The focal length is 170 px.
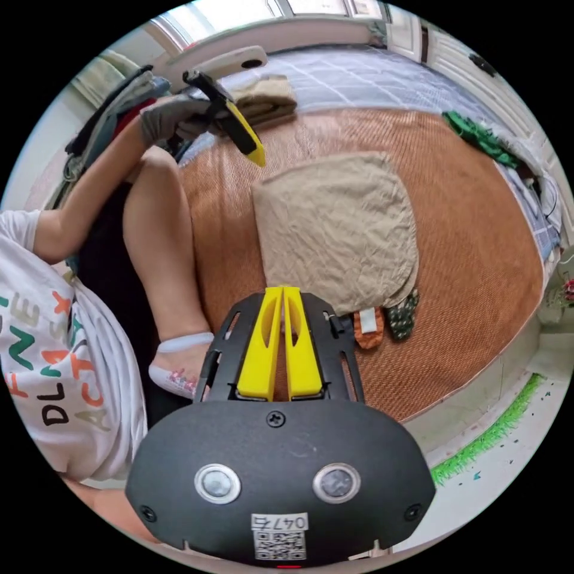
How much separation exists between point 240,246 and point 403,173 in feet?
1.133

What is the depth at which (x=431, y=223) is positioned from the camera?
219mm

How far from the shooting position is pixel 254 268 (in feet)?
0.881

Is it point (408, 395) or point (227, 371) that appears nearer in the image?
point (227, 371)

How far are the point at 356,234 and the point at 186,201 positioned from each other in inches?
13.95

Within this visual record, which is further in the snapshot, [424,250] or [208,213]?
[208,213]

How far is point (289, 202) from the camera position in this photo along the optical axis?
268 mm

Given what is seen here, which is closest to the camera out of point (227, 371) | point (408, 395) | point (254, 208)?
point (227, 371)

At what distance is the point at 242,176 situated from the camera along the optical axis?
301 mm

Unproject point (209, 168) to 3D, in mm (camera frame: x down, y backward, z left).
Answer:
(-307, -325, 202)

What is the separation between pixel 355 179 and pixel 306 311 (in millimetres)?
280

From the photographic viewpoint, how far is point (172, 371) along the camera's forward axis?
0.205 meters

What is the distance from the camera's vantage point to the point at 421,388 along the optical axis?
19.4 centimetres

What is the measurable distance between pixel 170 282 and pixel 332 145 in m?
0.415

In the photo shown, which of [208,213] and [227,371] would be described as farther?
[208,213]

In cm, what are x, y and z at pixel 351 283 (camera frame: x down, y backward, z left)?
(-1.2, -23.4, -8.8)

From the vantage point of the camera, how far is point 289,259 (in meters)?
0.262

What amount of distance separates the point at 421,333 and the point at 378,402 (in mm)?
128

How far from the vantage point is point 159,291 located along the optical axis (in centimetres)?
23.1

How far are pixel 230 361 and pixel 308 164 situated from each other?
0.352 m

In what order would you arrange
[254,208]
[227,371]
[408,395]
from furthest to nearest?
[254,208], [408,395], [227,371]

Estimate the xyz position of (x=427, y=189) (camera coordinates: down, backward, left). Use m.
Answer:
(-0.197, -0.223, -0.264)

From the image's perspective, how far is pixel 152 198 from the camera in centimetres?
20.5
